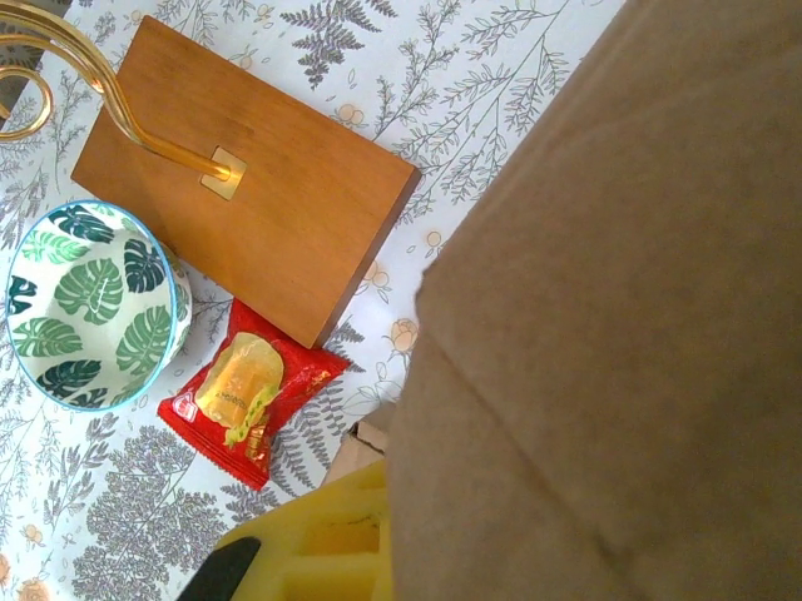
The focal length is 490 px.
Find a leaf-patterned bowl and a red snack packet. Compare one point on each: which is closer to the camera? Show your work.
Leaf-patterned bowl: at (98, 299), depth: about 32.5 cm
Red snack packet: at (263, 376), depth: about 28.5 cm
Comparison: 28.5 < 32.5
Closer: red snack packet
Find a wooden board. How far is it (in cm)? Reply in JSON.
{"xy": [291, 244], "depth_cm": 28.5}
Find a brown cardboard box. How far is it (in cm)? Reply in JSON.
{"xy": [364, 447], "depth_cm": 23.8}
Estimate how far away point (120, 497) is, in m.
0.342
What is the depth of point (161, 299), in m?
0.317
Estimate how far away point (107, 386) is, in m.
0.294
